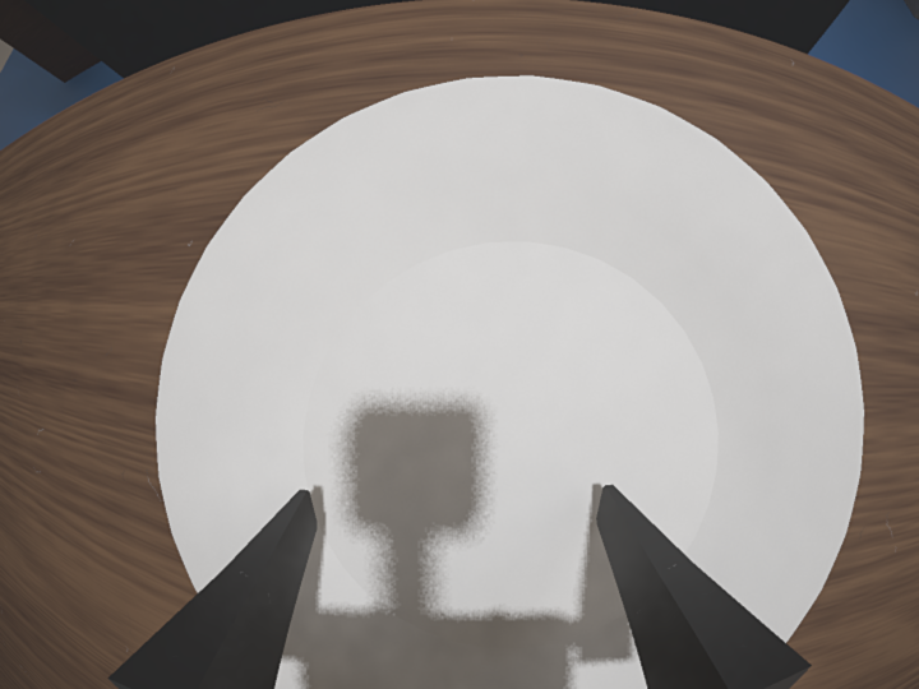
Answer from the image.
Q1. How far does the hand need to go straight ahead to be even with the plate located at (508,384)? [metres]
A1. 0.021 metres

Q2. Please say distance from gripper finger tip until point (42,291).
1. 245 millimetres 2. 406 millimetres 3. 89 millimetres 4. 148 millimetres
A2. 1

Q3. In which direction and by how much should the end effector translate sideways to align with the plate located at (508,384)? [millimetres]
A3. 15 millimetres to the right

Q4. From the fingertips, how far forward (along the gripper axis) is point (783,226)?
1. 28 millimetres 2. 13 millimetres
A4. 2

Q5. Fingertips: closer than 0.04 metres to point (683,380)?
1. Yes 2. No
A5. 2

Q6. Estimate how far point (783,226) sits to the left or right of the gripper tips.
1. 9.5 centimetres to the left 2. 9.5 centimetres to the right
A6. 2

